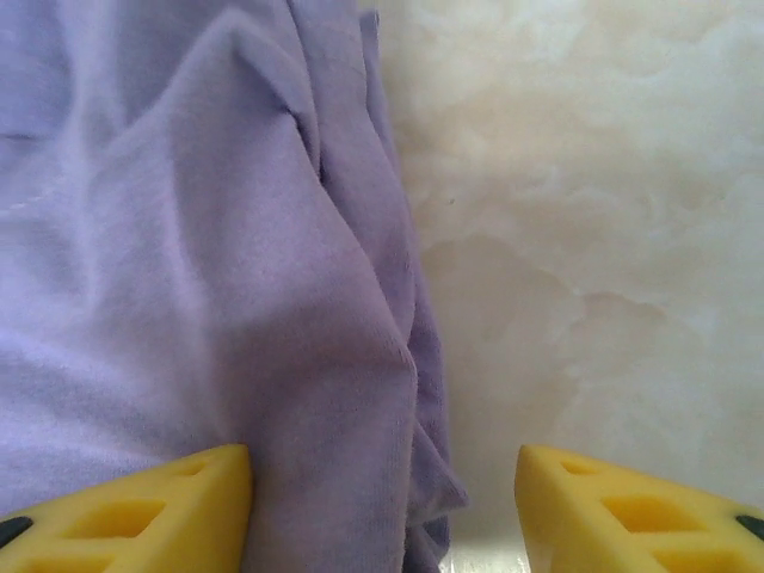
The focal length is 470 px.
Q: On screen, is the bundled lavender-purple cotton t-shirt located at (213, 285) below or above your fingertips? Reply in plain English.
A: The bundled lavender-purple cotton t-shirt located at (213, 285) appears above the fingertips in the picture.
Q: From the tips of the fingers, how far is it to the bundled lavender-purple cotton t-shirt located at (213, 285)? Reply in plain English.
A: Measured at the fingertips, my distance to the bundled lavender-purple cotton t-shirt is 2.0 inches.
